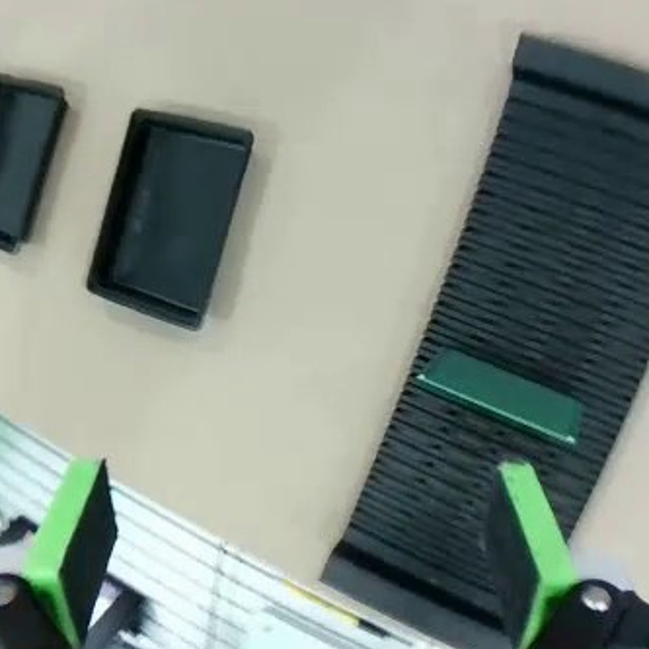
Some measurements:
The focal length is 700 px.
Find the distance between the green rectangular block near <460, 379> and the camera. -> 499 millimeters
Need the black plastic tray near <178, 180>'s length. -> 190 millimeters
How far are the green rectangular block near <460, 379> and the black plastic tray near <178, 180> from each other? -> 339 millimeters
